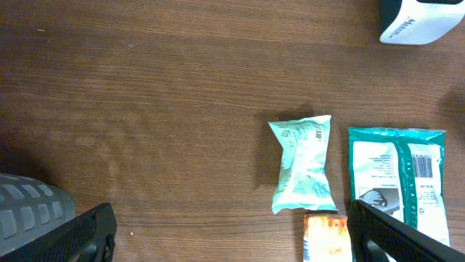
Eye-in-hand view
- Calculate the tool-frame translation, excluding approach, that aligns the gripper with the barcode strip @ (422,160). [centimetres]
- 26.3 cm right, then 10.6 cm down
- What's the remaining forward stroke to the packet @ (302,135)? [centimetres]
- 19.1 cm
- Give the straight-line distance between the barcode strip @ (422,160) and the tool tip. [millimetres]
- 349 mm
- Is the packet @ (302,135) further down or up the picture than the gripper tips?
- up
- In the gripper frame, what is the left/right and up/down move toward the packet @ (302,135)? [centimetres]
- 8.7 cm right, then 6.1 cm down
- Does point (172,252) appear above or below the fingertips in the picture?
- below
